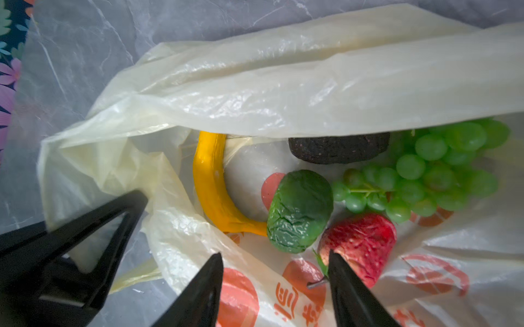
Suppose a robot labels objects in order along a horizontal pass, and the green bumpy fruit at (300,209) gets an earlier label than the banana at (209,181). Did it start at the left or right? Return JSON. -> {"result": "right"}
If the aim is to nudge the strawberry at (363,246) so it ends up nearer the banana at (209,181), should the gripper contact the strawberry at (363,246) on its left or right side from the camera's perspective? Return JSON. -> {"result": "right"}
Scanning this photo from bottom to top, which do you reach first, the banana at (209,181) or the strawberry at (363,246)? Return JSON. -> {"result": "the strawberry"}
